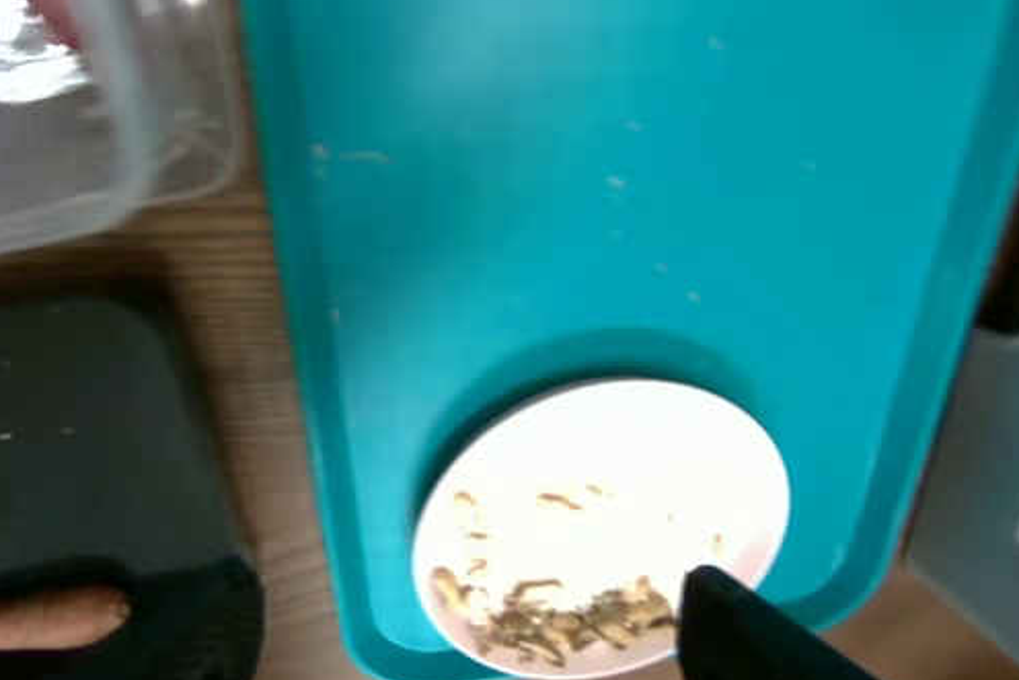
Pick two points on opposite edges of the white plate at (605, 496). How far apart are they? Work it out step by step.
True size ~ 18.4 cm
Edges: (454, 644), (738, 409)
Size in the image = sqrt((738 - 454)**2 + (644 - 409)**2) = 369 px
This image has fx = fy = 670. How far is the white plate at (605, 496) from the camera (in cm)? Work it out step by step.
Depth = focal length * true size / size in the image = 670 * 18.4 / 369 = 33.4 cm
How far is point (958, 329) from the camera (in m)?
0.308
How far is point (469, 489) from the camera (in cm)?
31.4
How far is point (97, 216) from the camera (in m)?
0.248
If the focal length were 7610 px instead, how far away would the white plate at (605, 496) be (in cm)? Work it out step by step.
Depth = focal length * true size / size in the image = 7610 * 18.4 / 369 = 379.5 cm
